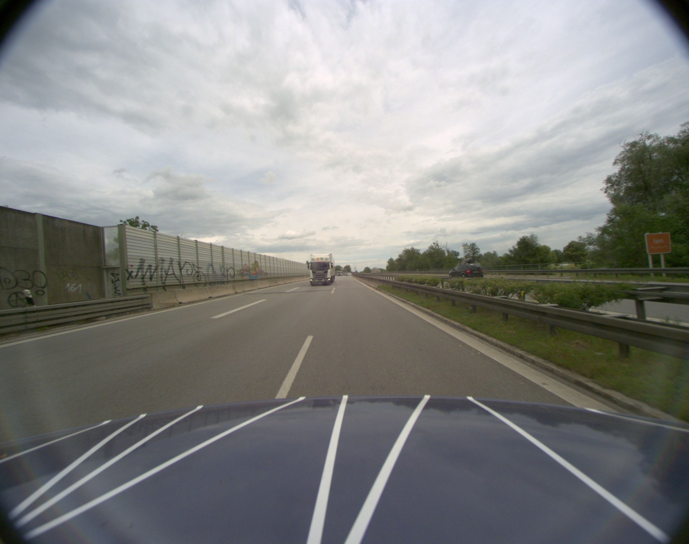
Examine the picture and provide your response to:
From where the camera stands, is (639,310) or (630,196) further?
(630,196)

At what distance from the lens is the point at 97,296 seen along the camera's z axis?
1155cm

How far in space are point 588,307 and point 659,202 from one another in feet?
136

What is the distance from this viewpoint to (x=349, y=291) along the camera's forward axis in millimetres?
19805

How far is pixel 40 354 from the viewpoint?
5.67m

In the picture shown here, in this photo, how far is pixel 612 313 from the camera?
4170mm

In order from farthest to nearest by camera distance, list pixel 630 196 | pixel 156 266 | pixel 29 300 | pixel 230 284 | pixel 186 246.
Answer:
pixel 630 196 → pixel 230 284 → pixel 186 246 → pixel 156 266 → pixel 29 300

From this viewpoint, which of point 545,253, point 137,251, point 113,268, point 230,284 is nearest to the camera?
point 113,268

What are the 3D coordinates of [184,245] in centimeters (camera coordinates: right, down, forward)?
(-1100, -202, 1645)

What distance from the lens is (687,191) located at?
26.2 m

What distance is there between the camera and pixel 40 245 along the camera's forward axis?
9.37m

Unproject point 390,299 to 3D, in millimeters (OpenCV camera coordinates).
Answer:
(2513, 1396, 13583)

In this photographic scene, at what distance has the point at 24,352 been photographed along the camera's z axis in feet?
19.3

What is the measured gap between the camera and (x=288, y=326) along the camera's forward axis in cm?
770

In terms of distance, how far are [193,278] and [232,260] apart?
21.1 feet

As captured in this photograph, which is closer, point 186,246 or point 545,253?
point 186,246

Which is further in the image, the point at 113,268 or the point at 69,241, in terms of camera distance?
the point at 113,268

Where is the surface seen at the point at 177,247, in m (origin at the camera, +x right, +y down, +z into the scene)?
(-10.95, -1.77, 15.70)

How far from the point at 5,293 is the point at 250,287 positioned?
51.9 feet

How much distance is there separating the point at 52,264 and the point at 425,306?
15.1 meters

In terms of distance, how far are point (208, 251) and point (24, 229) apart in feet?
34.3

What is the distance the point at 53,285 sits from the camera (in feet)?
31.9

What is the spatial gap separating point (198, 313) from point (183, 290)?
20.7 ft
